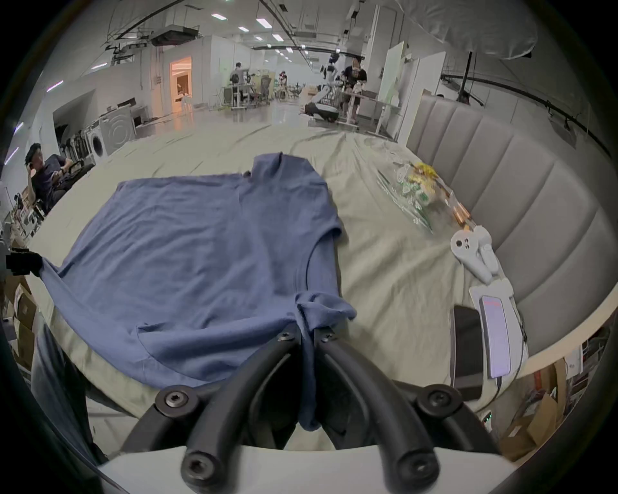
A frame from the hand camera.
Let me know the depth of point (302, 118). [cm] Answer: 264.0 centimetres
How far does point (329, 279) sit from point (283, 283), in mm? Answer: 62 millimetres
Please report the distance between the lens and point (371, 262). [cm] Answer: 28.2 centimetres
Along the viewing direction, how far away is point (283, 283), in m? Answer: 0.238 metres
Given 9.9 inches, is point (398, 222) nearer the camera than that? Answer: nope
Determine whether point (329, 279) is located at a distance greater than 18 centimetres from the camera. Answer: yep
